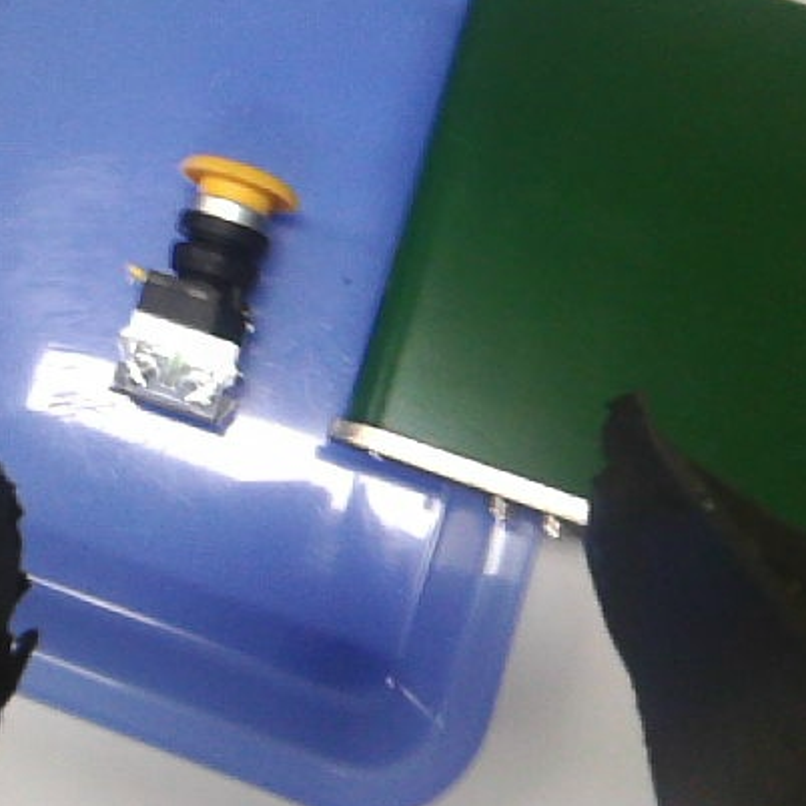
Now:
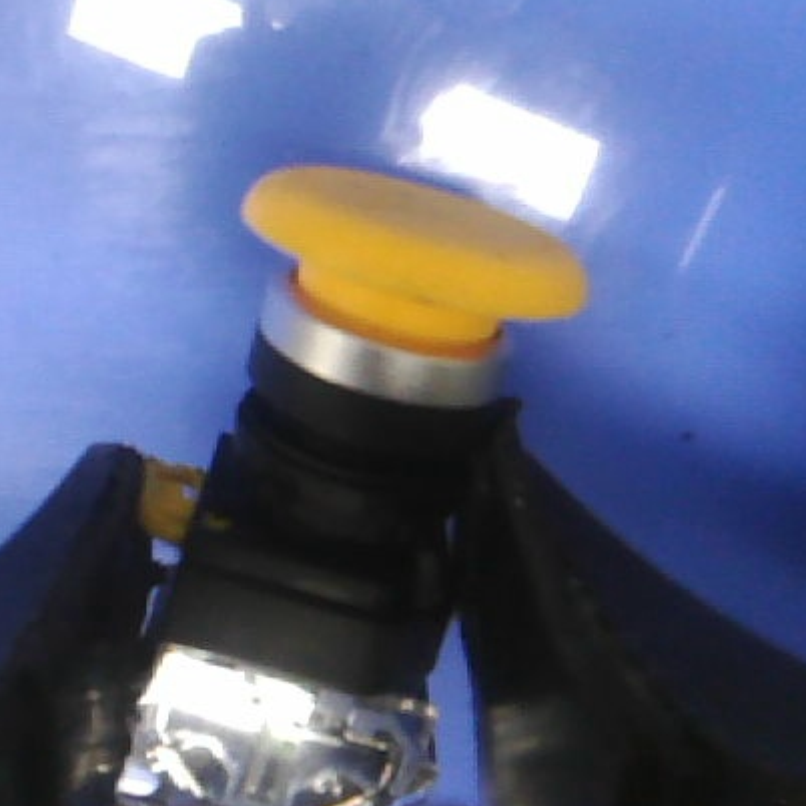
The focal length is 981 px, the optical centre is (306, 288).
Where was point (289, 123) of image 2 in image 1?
[160, 151]
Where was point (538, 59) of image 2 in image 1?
[262, 123]
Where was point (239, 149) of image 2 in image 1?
[139, 162]
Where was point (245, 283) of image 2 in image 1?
[141, 219]
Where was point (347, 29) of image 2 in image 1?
[184, 114]
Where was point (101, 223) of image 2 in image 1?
[77, 195]
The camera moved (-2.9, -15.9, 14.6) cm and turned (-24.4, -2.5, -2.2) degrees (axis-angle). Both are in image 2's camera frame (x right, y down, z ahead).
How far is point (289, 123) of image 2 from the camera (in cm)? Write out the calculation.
Same point in image 1: (160, 151)
Lens distortion: small
Without the rotation = (160, 151) rotated by (24.4, 2.5, 2.2) degrees = (198, -337)
Shift in y = -337 - 123 = -460 px
Pixels from centre = -337 - 288 = -625 px
Depth = (focal length · move down - pixels from centre · move ahead) / shift = (981 · (-15.9) - (-625) · 14.6) / (-460) = (-15597.9 - (-9125)) / (-460) = -6472.9 / (-460) = 14.1 cm
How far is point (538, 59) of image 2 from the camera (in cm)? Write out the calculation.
Same point in image 1: (262, 123)
Lens distortion: small
Without the rotation = (262, 123) rotated by (24.4, 2.5, 2.2) degrees = (318, -373)
Shift in y = -373 - 59 = -432 px
Pixels from centre = -373 - 288 = -661 px
Depth = (focal length · move down - pixels from centre · move ahead) / shift = (981 · (-15.9) - (-661) · 14.6) / (-432) = (-15597.9 - (-9650.6)) / (-432) = -5947.3 / (-432) = 13.8 cm
